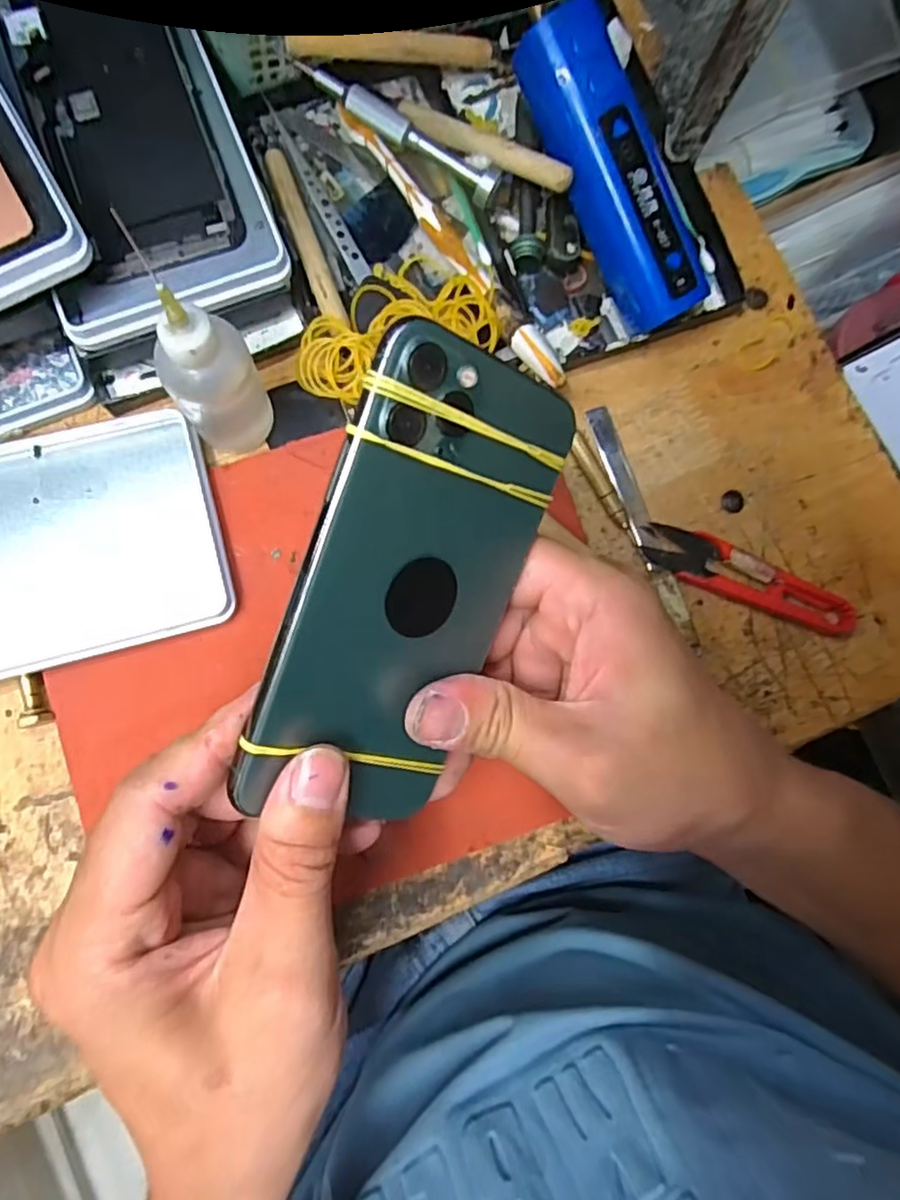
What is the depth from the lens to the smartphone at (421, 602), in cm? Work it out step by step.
Edges: (447, 328), (250, 815)
Real size across the view ≈ 15.2 cm
Apparent size = √((447 − 250)² + (815 − 328)²) = 525 px
Focal length ≈ 650 px
Depth = focal length × real size ÷ apparent size = 650 × 15.2 ÷ 525 = 18.8 cm
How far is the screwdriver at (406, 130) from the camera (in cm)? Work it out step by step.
Edges: (296, 61), (497, 195)
Real size across the view ≈ 11.3 cm
Apparent size = √((497 − 296)² + (195 − 61)²) = 242 px
Depth = focal length × real size ÷ apparent size = 650 × 11.3 ÷ 242 = 30.4 cm
